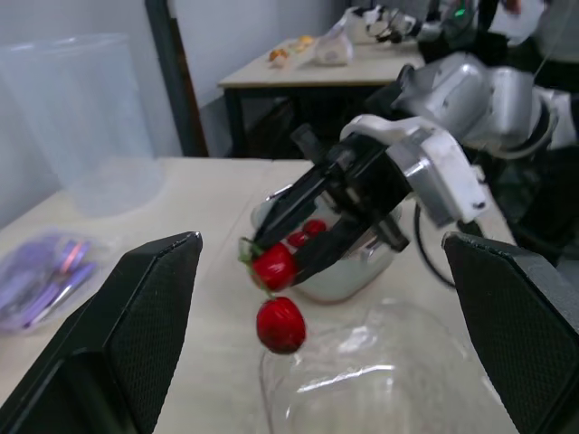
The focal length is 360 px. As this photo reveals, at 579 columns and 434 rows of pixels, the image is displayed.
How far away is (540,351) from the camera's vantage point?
6.3cm

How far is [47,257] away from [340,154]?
0.423m

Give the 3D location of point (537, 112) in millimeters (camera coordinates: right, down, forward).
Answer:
(203, -86, 290)

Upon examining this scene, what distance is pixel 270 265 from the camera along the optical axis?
0.196 metres

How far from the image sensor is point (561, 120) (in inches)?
11.94

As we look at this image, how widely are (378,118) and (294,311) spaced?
12.7cm

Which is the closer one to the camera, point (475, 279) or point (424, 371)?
point (475, 279)

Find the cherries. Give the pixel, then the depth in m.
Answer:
(274, 266), 0.196 m

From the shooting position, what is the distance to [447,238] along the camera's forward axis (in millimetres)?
103

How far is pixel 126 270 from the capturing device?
0.231 ft

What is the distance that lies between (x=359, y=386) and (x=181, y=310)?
0.871 ft

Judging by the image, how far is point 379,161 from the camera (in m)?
0.200

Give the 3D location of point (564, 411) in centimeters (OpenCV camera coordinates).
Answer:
(4.7, 3.4, 6.1)

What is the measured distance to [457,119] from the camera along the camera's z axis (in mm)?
246

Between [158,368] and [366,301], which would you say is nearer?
[158,368]

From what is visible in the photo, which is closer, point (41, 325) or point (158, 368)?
point (158, 368)

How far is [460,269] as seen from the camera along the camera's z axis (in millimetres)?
94
